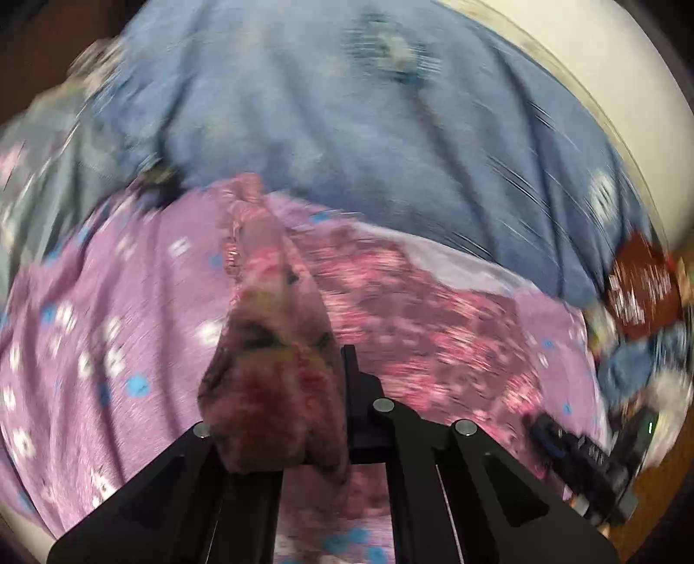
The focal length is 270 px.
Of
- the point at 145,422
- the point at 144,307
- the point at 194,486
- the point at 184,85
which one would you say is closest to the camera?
the point at 194,486

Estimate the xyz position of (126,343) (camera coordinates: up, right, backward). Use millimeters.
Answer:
(-52, -182, -179)

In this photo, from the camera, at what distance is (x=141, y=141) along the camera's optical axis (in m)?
0.297

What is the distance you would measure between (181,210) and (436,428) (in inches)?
14.35

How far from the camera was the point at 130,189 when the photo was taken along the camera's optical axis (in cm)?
29.9

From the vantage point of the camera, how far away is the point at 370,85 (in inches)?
11.73

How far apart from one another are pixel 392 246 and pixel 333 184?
0.122 m

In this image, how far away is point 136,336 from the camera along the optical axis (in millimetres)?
186

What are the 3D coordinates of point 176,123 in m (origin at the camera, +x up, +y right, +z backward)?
(0.247, -0.241, -0.303)

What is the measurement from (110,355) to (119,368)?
0.054 ft

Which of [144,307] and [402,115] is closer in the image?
[144,307]

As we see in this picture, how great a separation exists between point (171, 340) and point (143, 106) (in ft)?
1.244

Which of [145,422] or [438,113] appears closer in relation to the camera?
[145,422]

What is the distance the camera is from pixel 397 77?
0.286 m

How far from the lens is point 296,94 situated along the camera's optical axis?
301 mm

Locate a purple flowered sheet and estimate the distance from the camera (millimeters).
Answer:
(109, 304), 190 millimeters

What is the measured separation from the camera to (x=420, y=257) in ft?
1.256

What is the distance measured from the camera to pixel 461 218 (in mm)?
384
